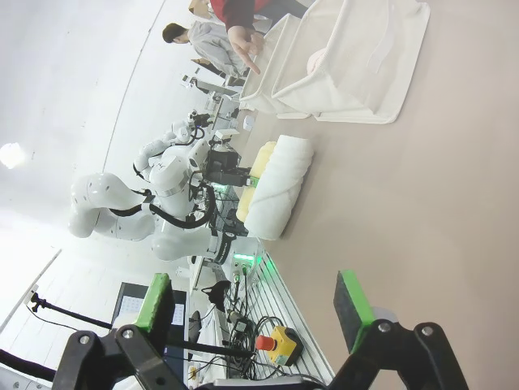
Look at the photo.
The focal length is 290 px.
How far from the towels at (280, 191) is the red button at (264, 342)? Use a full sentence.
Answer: The vector from the red button at (264, 342) to the towels at (280, 191) has a length of 0.371 m.
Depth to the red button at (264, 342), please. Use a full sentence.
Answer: The distance between the camera and the red button at (264, 342) comes out to 0.648 m.
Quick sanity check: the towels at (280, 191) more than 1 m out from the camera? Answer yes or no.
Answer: no
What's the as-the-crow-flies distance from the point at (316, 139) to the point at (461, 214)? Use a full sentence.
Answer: Going straight from the point at (316, 139) to the point at (461, 214) covers 0.394 m.
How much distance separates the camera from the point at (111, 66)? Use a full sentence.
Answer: The distance from the camera to the point at (111, 66) is 4.100 m.
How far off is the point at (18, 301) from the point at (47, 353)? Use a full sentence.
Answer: The vector from the point at (47, 353) to the point at (18, 301) has a length of 0.875 m.
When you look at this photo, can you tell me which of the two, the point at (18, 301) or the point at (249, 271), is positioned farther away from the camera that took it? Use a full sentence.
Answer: Between the point at (18, 301) and the point at (249, 271), the more distant from the lens is the point at (18, 301).
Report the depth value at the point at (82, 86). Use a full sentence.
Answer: The estimated depth of the point at (82, 86) from the camera is 4.031 m.
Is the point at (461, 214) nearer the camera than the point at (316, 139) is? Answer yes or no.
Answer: yes
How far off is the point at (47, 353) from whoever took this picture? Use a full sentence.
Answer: The point at (47, 353) sits 1.745 m from the camera.
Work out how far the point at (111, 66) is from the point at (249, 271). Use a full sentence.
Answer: As the crow flies, the point at (111, 66) to the point at (249, 271) is 4.615 m.
